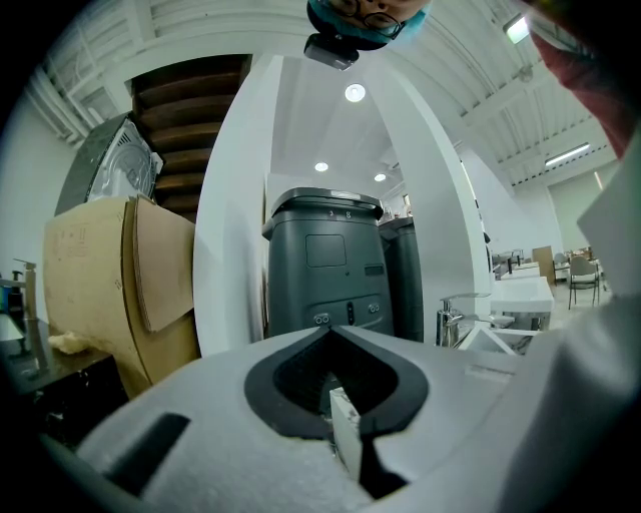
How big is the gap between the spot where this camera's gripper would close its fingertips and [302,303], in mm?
429

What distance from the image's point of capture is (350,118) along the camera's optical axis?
10.925ft

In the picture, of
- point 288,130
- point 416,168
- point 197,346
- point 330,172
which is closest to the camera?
point 197,346

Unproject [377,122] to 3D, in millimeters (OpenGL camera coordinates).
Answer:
(1477, 3779, -3394)

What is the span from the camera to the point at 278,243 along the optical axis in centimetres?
55.9

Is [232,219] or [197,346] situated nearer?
[197,346]

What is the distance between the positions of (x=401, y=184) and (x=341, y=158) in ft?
8.632

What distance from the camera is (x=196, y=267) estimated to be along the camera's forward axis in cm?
34.5

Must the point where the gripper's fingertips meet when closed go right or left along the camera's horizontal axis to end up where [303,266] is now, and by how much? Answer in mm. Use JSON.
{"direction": "left", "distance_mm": 83}

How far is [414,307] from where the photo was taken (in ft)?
2.680

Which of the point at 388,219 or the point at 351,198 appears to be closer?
the point at 351,198

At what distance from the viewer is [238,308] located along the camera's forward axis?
0.495 metres

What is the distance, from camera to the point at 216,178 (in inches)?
15.48

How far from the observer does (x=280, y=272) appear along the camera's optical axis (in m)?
0.541

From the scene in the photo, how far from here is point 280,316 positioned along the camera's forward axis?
0.515 m

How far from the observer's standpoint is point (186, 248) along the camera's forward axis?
328 mm

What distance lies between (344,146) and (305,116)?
1512 mm

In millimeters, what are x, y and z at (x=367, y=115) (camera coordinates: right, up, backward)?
(1146, 3825, -3216)

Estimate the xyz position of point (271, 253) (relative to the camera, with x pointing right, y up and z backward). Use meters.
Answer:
(-0.210, 0.004, -0.580)

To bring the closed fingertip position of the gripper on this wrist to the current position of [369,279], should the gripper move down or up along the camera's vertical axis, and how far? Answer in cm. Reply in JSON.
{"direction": "down", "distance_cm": 4.7}

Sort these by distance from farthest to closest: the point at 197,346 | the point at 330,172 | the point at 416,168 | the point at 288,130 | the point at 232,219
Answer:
1. the point at 330,172
2. the point at 288,130
3. the point at 416,168
4. the point at 232,219
5. the point at 197,346

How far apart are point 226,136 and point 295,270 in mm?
568

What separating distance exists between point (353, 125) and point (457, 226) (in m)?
4.738

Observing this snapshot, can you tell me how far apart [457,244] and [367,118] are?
475.9 centimetres

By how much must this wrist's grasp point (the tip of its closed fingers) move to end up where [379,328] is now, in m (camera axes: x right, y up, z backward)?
(0.222, -0.260, -0.483)

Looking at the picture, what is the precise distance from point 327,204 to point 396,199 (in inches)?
261.10
